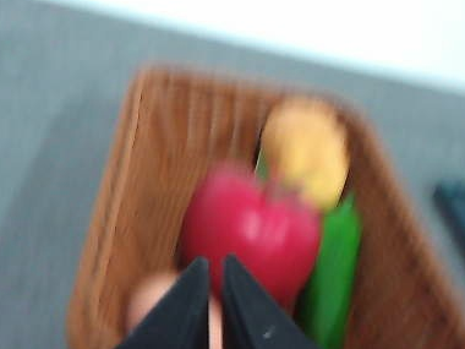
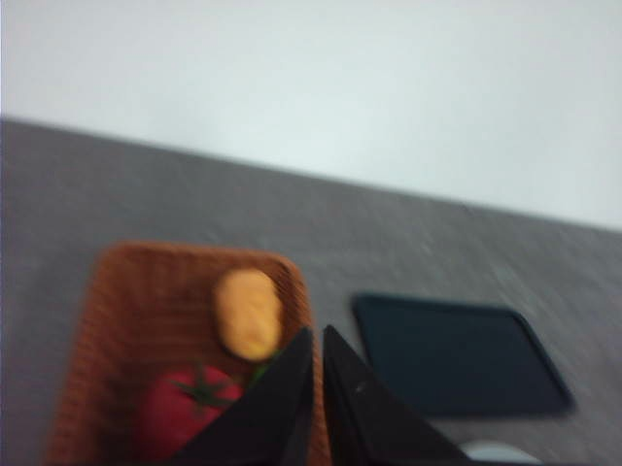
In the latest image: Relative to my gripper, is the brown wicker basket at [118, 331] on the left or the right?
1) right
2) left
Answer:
2
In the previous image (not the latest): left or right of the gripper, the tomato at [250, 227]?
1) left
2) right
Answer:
2
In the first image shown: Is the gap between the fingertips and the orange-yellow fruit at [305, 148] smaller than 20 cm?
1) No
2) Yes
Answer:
1
